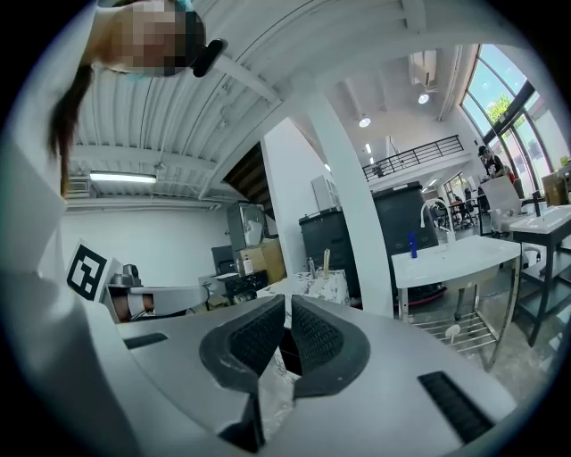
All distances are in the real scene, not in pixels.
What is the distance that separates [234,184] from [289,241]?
7.004ft

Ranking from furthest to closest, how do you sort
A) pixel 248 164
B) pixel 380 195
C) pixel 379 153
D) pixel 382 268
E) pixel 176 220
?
pixel 379 153, pixel 176 220, pixel 248 164, pixel 380 195, pixel 382 268

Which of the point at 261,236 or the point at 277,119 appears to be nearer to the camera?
the point at 277,119

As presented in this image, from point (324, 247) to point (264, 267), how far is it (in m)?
0.69

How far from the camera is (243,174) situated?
2.63 metres

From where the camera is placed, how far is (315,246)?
55.18 inches

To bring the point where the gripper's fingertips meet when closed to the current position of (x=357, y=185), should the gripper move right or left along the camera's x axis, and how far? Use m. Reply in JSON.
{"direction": "right", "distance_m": 0.477}

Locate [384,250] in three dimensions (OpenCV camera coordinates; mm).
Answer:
(612, 129, 737)

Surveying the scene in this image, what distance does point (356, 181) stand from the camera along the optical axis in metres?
0.83

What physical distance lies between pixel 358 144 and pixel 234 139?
5633 millimetres

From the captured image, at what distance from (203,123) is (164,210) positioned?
260.2cm

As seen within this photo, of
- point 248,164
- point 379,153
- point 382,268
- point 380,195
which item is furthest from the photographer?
point 379,153

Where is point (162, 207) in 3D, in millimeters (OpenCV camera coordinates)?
(-3195, -574, 2693)

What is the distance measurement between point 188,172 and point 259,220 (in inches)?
73.44

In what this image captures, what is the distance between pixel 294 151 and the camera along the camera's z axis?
238.5cm

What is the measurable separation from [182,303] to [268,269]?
1.38 metres

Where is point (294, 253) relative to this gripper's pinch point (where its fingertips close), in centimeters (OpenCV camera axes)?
(9.2, 23.5, 148.8)

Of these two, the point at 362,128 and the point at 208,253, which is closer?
the point at 208,253

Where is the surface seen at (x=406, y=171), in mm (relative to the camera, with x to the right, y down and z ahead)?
(4732, -2323, 4097)

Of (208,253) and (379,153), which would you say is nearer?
(208,253)

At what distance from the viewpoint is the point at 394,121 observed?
377.0cm

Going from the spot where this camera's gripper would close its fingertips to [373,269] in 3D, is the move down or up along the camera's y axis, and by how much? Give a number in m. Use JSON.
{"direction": "down", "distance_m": 0.204}

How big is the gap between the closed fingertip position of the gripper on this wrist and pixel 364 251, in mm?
885

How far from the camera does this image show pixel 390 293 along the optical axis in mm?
706

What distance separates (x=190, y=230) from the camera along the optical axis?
124.71 inches

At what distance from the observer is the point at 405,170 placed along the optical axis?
162.10 inches

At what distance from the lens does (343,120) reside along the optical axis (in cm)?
448.2
